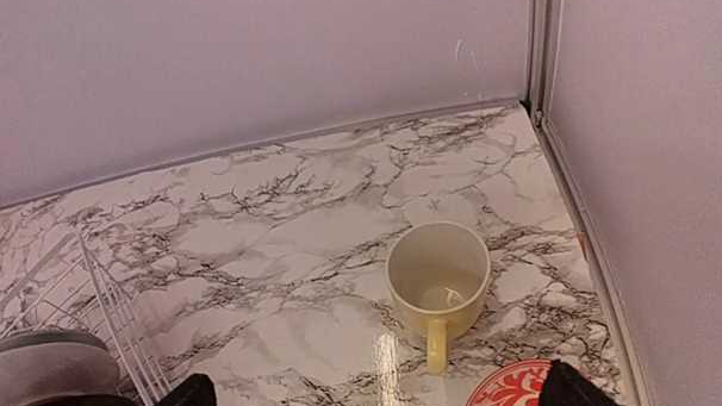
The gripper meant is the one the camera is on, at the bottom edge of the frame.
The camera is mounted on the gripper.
Right now, the yellow mug at [437, 264] is 27.2 cm from the gripper tips.
The left/right displacement of the small red-patterned bowl at [509, 387] relative to the tool tip is 10.3 cm to the right.
Projected onto the approach axis, the distance from the fingertips to the small red-patterned bowl at [509, 387] comes to 11.9 cm.
